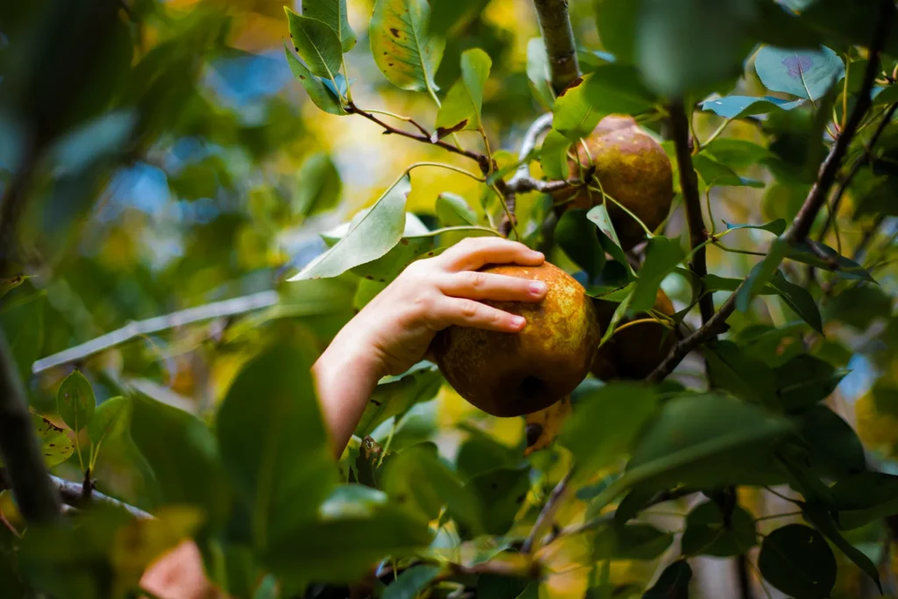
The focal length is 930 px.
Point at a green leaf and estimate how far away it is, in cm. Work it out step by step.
Position in the image: (275, 442)
Edge pixels: (272, 346), (279, 540)
Apparent size = √((279 - 272)² + (540 - 346)²) = 194 px
Real size ≈ 5.6 cm
Depth = focal length · real size / apparent size = 930 · 5.6 / 194 = 26.8 cm
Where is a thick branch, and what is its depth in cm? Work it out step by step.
Position in the image: (157, 327)
Edge pixels: (32, 367), (275, 293)
Apparent size = √((275 - 32)² + (367 - 293)²) = 254 px
Real size ≈ 19.8 cm
Depth = focal length · real size / apparent size = 930 · 19.8 / 254 = 72.5 cm
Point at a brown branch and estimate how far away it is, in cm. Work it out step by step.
Position in the image: (690, 204)
Edge pixels: (676, 103), (707, 322)
Apparent size = √((707 - 676)² + (322 - 103)²) = 221 px
Real size ≈ 9.5 cm
Depth = focal length · real size / apparent size = 930 · 9.5 / 221 = 40.0 cm
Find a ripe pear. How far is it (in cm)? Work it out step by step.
Position in the image: (524, 350)
Edge pixels: (458, 391), (591, 303)
Apparent size = √((591 - 458)² + (391 - 303)²) = 159 px
Real size ≈ 7.1 cm
Depth = focal length · real size / apparent size = 930 · 7.1 / 159 = 41.5 cm
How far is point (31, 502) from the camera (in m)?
0.283
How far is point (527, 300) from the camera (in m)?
0.409
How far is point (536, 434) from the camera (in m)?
0.512
